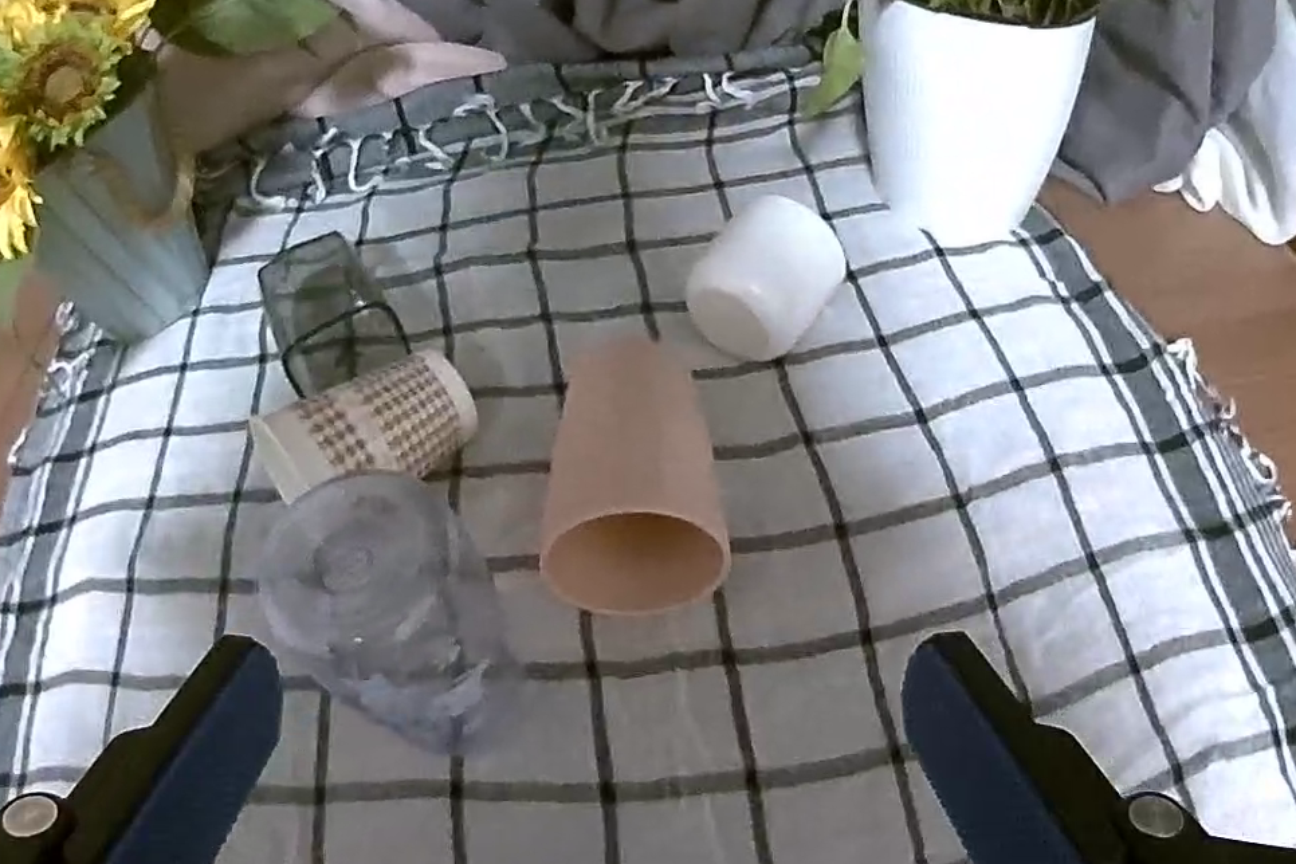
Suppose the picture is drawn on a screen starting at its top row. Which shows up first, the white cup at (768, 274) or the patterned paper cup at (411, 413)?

The white cup

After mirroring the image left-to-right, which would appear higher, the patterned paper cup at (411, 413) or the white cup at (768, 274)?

The white cup

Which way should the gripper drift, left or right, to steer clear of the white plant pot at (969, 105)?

Left

